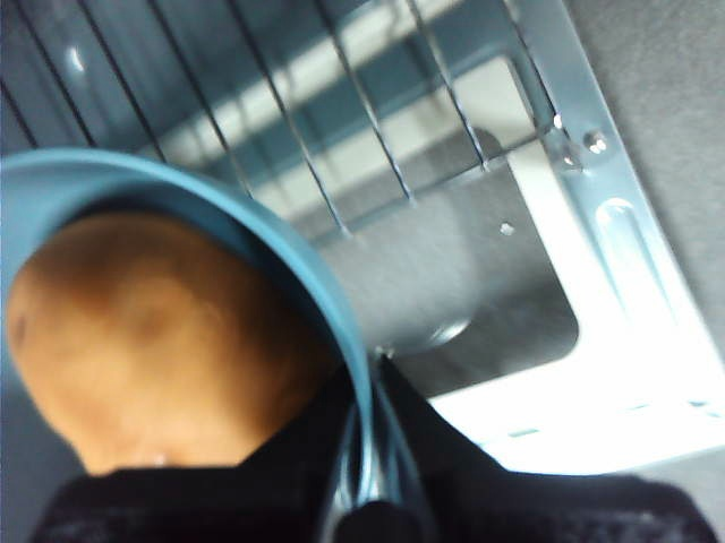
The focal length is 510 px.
Operator: Point to the bowl, then give the depth in cm. Don't guess: give "missing" if it isn't shown.
Robot: (289,242), 10.9 cm
Operator: Distance of the spot at pixel (160,134) from the lens (cm)? Leave out the unit.
Robot: 24.9
Operator: Find the potato. Give the pixel, then the depth in cm. Don't guess: give "missing" if it isn't shown.
Robot: (160,341), 11.7 cm
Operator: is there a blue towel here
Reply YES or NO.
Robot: NO
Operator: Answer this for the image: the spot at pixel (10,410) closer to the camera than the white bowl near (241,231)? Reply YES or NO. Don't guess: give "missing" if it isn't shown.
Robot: missing
Operator: The spot at pixel (501,320) vs the spot at pixel (118,322): is the first one nearer the camera? Reply YES or NO.
Robot: NO
